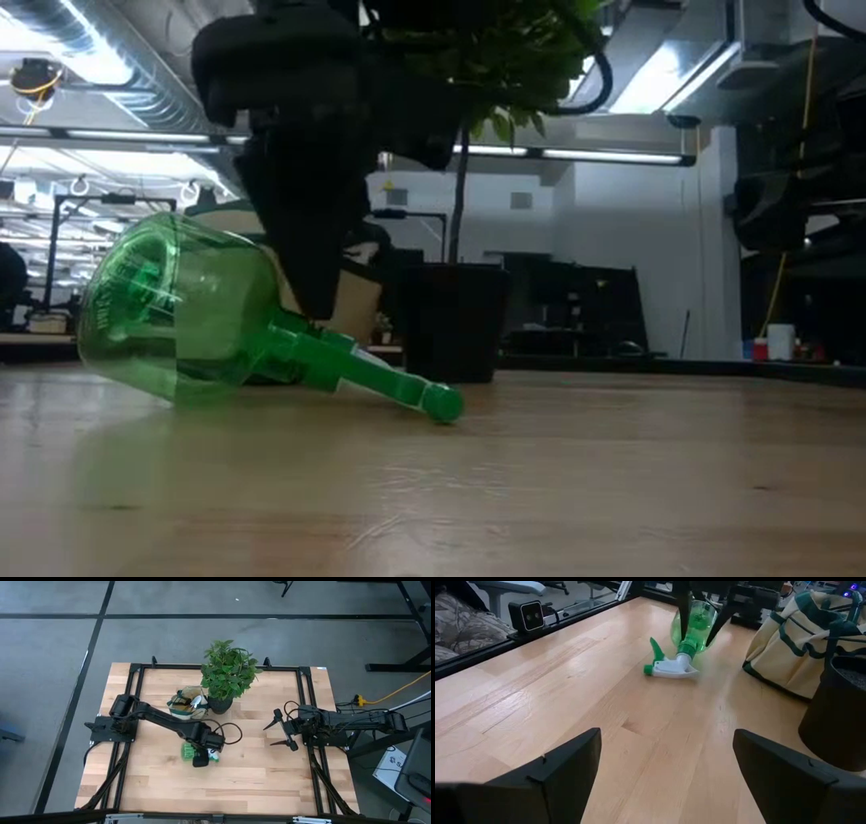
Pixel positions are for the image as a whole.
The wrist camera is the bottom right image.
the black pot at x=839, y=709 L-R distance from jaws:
right 18.8 centimeters
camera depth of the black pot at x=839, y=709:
22.7 centimeters
